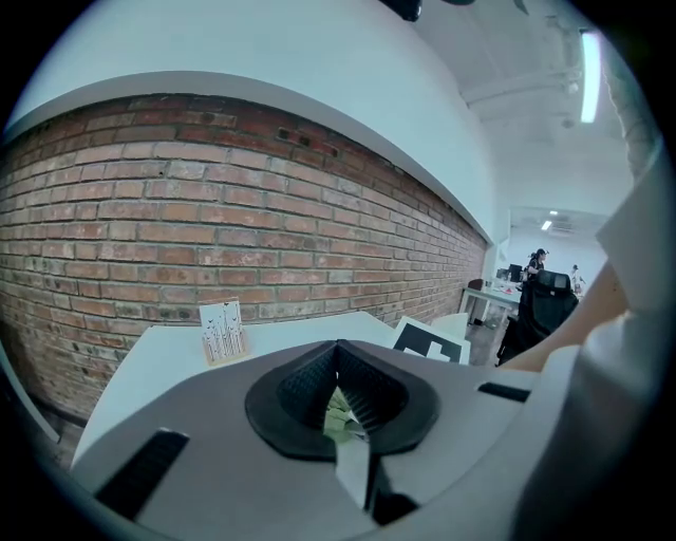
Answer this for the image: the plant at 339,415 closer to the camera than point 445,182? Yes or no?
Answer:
yes
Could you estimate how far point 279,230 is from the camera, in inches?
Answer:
18.2
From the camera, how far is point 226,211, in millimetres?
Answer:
374
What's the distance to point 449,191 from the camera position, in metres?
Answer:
0.727
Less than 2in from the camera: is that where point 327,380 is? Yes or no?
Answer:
no
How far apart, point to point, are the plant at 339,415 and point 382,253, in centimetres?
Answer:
63.6
